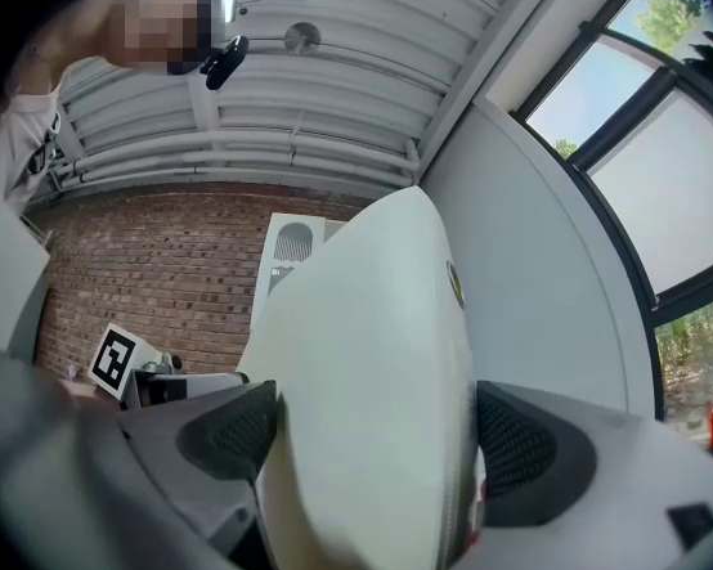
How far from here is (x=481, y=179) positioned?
1.075m

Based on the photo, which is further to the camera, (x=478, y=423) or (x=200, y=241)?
(x=200, y=241)

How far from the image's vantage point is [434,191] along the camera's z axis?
1.635 meters

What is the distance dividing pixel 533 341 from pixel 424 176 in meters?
1.820

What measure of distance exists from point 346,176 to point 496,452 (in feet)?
6.341

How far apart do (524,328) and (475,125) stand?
1.487 m

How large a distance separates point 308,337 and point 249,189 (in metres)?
1.937

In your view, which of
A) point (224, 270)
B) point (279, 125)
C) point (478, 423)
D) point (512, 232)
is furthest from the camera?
point (279, 125)

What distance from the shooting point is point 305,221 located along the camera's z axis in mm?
1110

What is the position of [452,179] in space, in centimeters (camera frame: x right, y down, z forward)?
(77.4, -87.8, 138.5)

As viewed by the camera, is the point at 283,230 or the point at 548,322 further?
the point at 283,230

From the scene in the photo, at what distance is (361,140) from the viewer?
166.1 centimetres

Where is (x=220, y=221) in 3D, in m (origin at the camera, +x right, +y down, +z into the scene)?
(-1.070, -0.501, 1.343)

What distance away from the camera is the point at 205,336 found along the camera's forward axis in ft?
3.289

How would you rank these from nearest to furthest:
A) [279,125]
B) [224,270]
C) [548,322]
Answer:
1. [548,322]
2. [224,270]
3. [279,125]

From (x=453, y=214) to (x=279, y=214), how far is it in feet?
4.051

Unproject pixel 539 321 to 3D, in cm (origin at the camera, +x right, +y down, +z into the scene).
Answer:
(83.7, 15.8, 66.7)

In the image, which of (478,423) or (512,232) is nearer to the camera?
(478,423)

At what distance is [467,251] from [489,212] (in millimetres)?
291

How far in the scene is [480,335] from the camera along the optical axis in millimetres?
1008

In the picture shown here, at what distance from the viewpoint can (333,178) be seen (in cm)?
164.0

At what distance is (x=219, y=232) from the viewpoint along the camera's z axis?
1.305 metres

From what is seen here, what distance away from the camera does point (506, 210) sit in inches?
35.14
